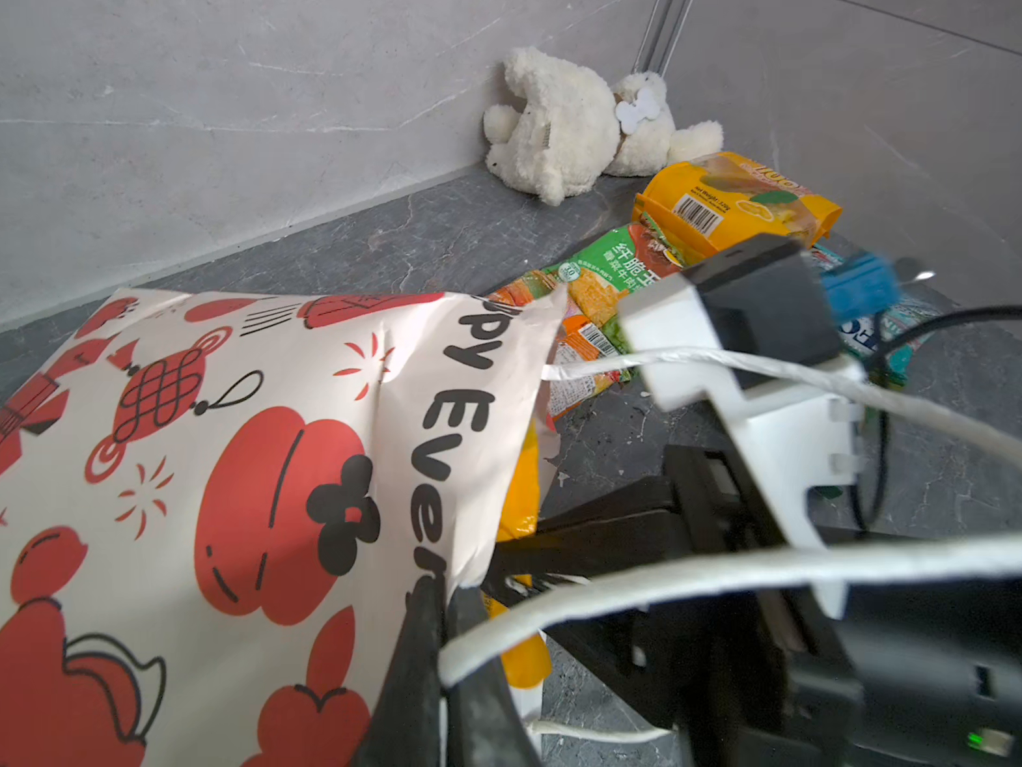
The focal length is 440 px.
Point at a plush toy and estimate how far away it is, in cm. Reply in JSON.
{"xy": [588, 130], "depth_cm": 47.7}
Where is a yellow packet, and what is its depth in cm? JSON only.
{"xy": [714, 201], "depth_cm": 43.6}
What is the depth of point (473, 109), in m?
0.547
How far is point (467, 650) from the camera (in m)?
0.067
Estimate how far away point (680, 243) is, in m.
0.450
